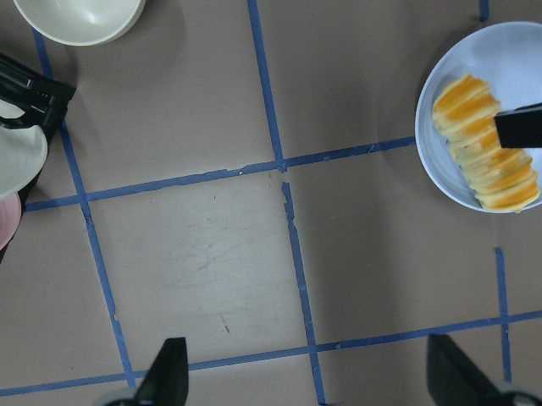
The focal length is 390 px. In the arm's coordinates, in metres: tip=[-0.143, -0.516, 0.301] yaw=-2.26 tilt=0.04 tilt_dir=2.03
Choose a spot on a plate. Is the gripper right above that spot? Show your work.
Plate: pixel (501, 54)
Going straight down, the gripper lands at: (289, 214)
Error right in the image ≈ 0.233 m
Error up in the image ≈ 0.174 m
Image right, in the arm's axes = (cos(yaw), sin(yaw)) = (cos(-2.26), sin(-2.26)) = (-0.636, -0.772)
Image up, in the arm's axes = (-sin(yaw), cos(yaw)) = (0.772, -0.636)
Move = error right * image right + error up * image up = 0.233 * (-0.636, -0.772) + 0.174 * (0.772, -0.636) = (-0.014, -0.291) m
Target = tip + move = (-0.143, -0.516) + (-0.014, -0.291) = (-0.157, -0.807) m
Distance to move = sqrt((-0.014)^2 + (-0.291)^2) = 0.291 m
Lined up (within 0.02 m)? 0.291 >= 0.02, so no
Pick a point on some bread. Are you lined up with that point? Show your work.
Bread: pixel (501, 175)
Going straight down, the gripper lands at: (289, 214)
Error right in the image ≈ 0.217 m
Error up in the image ≈ 0.045 m
Image right, in the arm's axes = (cos(yaw), sin(yaw)) = (cos(-2.26), sin(-2.26)) = (-0.636, -0.772)
Image up, in the arm's axes = (-sin(yaw), cos(yaw)) = (0.772, -0.636)
Move = error right * image right + error up * image up = 0.217 * (-0.636, -0.772) + 0.045 * (0.772, -0.636) = (-0.103, -0.196) m
Target = tip + move = (-0.143, -0.516) + (-0.103, -0.196) = (-0.246, -0.712) m
Distance to move = sqrt((-0.103)^2 + (-0.196)^2) = 0.221 m
Lined up (within 0.02 m)? 0.221 >= 0.02, so no
